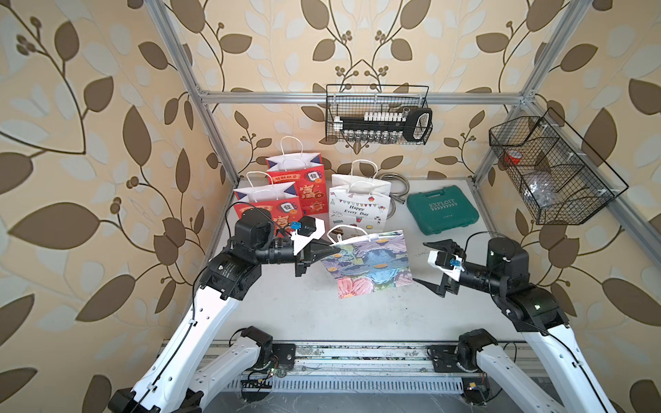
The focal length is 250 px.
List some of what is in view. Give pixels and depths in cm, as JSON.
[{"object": "clear plastic bag", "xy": [543, 192], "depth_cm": 72.0}, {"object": "black socket set holder", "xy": [411, 124], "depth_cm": 84.9}]
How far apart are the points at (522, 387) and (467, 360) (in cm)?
14.1
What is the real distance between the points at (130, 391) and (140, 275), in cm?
40.0
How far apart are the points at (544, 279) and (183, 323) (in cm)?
105.6
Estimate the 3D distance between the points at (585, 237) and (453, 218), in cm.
39.0
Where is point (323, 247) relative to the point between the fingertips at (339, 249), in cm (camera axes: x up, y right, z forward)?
0.9, -3.4, -3.1
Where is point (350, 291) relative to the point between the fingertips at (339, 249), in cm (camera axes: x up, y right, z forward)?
-13.7, 3.1, 11.6
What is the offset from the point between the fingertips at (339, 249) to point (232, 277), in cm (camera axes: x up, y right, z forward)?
-2.6, -18.9, -13.3
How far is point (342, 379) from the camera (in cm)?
72.1
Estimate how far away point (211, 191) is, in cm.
106.7
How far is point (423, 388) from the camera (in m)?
0.712
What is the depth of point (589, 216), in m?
0.662
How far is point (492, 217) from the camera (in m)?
1.148
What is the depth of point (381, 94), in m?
0.925
